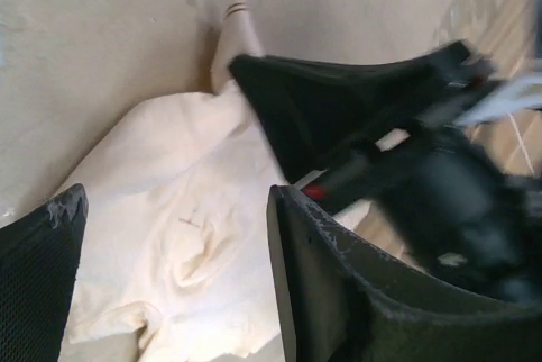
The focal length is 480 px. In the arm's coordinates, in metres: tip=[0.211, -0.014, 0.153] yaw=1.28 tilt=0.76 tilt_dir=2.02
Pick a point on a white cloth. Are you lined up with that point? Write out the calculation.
White cloth: pixel (176, 174)
Where the gripper would land if it went straight down: (39, 81)
Offset right in the picture ≈ 0.079 m
Offset up in the picture ≈ -0.076 m
Picture right, in the arm's axes = (cos(yaw), sin(yaw)) = (cos(1.28), sin(1.28)) = (0.287, 0.958)
Picture up, in the arm's axes = (-sin(yaw), cos(yaw)) = (-0.958, 0.287)
Move = offset right × picture right + offset up × picture up = 0.079 × (0.287, 0.958) + (-0.076) × (-0.958, 0.287) = (0.095, 0.054) m
Goal = tip + move = (0.211, -0.014) + (0.095, 0.054) = (0.306, 0.040) m
Distance to move = √(0.095² + 0.054²) = 0.109 m
Lined up (within 0.02 m)? 0.109 ≥ 0.02, so no
